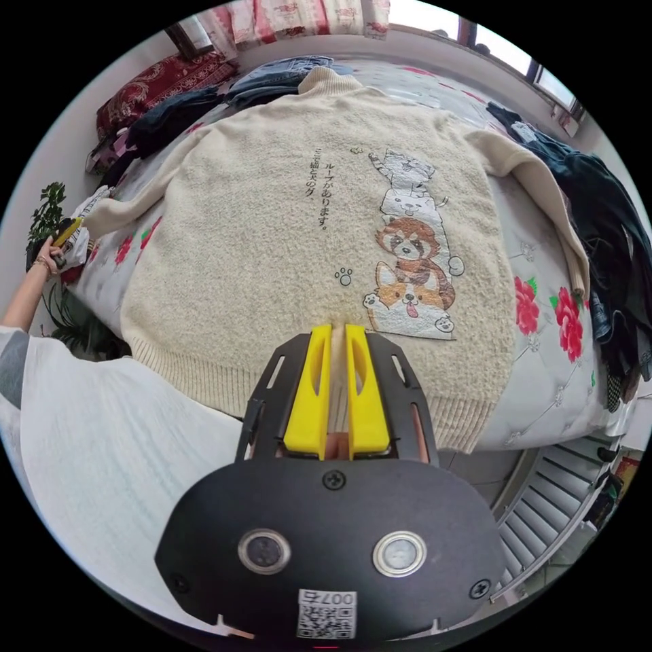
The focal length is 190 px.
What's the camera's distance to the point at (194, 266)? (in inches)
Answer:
It's about 9.0 inches away.
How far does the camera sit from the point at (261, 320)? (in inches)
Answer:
Looks like 8.1 inches.
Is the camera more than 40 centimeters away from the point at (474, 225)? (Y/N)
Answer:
N
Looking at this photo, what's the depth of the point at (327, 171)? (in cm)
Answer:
I'd estimate 22.1 centimeters.
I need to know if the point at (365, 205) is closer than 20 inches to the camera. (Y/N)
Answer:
Y
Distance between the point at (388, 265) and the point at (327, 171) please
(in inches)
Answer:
The distance is about 6.9 inches.
